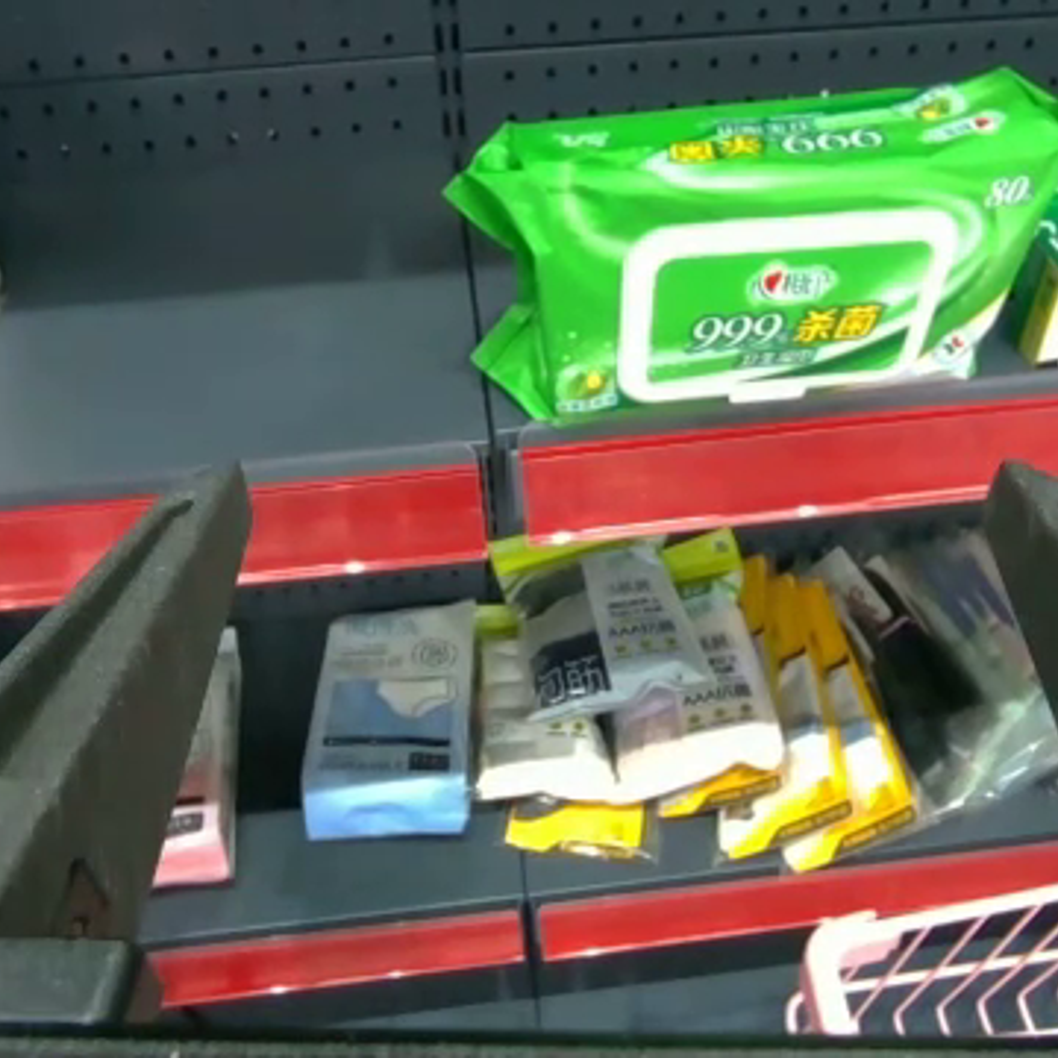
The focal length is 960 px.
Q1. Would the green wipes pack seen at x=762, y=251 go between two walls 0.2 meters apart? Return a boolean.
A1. true

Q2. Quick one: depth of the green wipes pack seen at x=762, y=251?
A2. 32.3 centimeters

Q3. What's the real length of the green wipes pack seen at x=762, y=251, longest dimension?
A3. 18.8 centimeters

